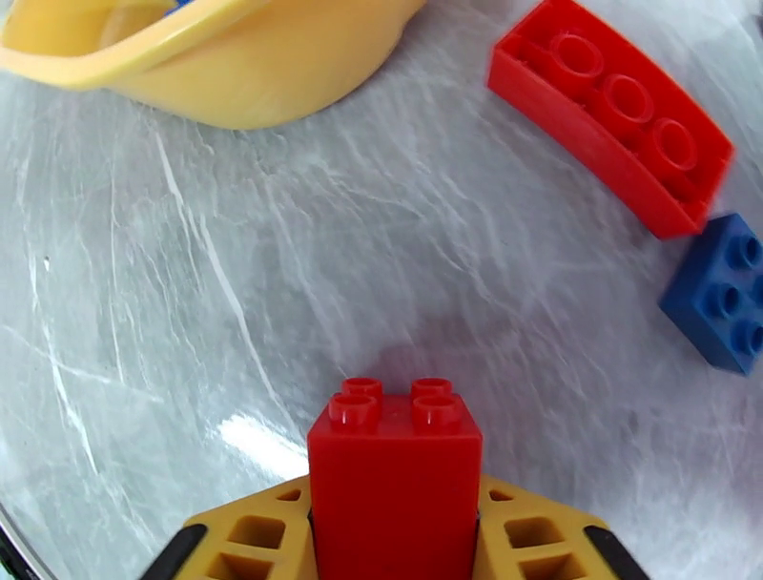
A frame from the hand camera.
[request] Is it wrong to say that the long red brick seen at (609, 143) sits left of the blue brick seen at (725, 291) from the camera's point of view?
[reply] no
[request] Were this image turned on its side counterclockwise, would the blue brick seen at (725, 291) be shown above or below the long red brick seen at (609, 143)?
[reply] above
